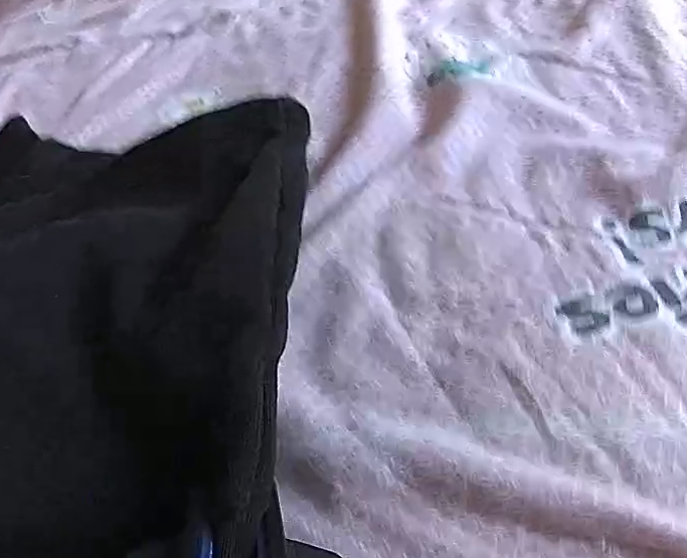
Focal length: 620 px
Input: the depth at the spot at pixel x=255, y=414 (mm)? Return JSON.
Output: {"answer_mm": 132}
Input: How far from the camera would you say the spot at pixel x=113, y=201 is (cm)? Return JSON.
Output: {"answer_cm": 23.4}
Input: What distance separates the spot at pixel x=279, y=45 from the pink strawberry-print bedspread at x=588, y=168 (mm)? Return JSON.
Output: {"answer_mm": 193}
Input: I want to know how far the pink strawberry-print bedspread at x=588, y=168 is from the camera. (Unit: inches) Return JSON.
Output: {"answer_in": 9.2}
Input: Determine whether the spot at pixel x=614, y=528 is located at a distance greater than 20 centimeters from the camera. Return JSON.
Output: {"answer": false}
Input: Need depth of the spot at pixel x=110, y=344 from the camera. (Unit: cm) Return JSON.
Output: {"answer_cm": 16.8}
